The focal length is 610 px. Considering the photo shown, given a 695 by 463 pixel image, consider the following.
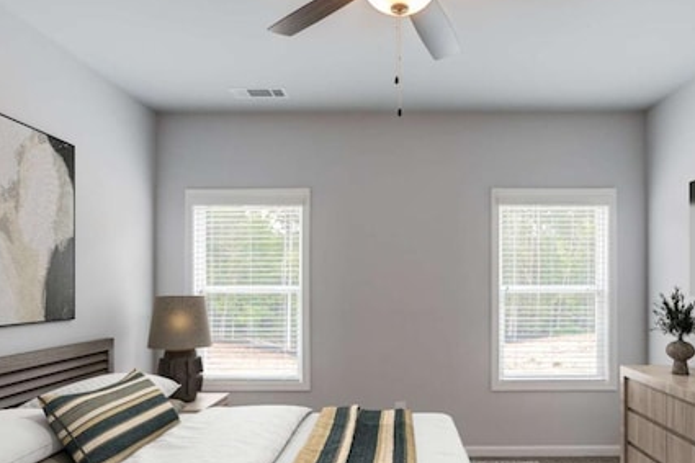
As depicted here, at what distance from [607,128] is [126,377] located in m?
3.94

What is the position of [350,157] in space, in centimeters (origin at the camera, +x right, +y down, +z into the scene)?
(3, -58, 493)

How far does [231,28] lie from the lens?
3417 mm

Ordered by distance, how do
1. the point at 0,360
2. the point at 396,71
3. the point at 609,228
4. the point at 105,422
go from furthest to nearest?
the point at 609,228, the point at 396,71, the point at 0,360, the point at 105,422

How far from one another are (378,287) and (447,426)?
192cm

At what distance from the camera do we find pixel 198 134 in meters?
5.03

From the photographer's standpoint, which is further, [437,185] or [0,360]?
[437,185]

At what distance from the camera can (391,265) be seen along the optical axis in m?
4.84

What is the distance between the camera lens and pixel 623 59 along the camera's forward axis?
3.75 m

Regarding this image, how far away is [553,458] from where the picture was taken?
4.61 m

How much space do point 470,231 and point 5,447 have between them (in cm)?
355

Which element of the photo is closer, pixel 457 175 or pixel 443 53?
pixel 443 53

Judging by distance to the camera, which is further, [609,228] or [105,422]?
[609,228]

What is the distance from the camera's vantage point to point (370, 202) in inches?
193

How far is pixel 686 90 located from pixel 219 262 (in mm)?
3660

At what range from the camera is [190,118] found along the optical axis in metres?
5.05

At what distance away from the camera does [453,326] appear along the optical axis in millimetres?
4765

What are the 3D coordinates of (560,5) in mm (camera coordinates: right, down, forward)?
(1058, -1117, 3073)

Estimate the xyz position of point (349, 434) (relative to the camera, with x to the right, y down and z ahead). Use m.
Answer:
(0.01, 0.94, 2.79)

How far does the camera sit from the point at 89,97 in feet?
13.2

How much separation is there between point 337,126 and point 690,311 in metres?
2.88

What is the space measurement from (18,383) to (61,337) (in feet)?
1.68

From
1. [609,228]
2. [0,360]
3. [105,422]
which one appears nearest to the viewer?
[105,422]
